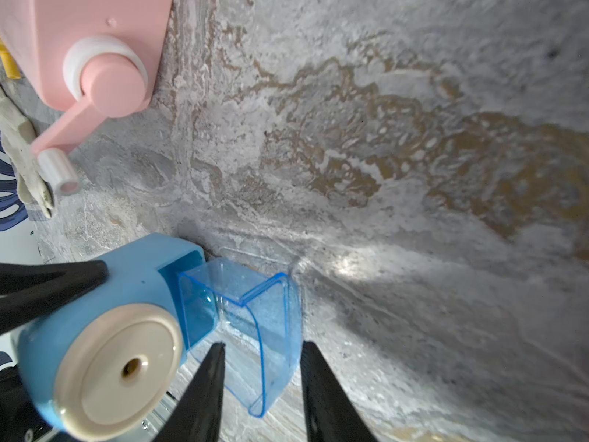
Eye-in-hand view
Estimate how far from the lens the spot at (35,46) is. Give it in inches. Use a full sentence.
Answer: The camera is separated from the spot at (35,46) by 3.5 inches.
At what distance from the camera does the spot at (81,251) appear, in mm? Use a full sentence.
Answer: The spot at (81,251) has a depth from the camera of 286 millimeters.
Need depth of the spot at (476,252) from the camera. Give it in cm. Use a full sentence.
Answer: The range from the camera to the spot at (476,252) is 7.9 centimeters.
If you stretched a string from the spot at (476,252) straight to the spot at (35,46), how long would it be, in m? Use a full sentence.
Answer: The 3D distance between the spot at (476,252) and the spot at (35,46) comes to 0.177 meters.
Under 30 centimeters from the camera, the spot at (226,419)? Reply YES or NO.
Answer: YES
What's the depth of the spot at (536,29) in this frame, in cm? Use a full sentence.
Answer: The range from the camera to the spot at (536,29) is 6.2 centimeters.
